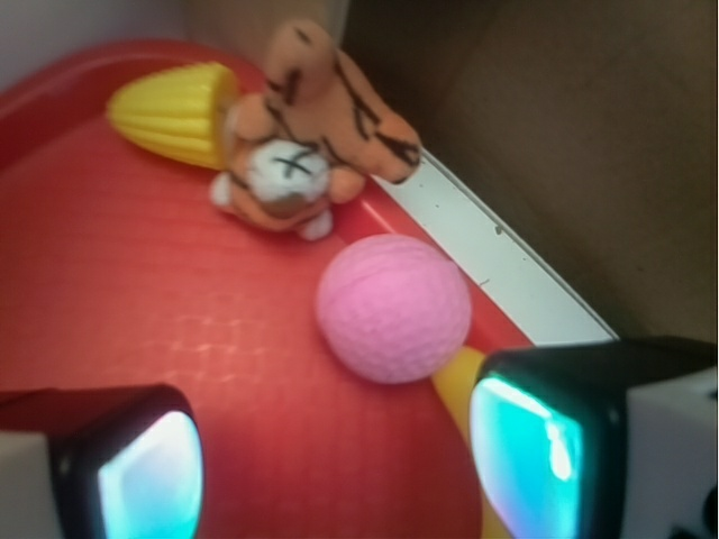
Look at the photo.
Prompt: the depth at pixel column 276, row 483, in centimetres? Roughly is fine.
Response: roughly 10 cm

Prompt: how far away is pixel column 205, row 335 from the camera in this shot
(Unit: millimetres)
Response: roughly 114 mm

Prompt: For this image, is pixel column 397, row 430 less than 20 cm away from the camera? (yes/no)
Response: yes

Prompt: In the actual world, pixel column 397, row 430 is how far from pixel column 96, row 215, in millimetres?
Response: roughly 121 mm

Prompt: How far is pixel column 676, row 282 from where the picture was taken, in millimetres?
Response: roughly 125 mm

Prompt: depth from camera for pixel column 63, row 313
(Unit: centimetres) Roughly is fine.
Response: roughly 11 cm

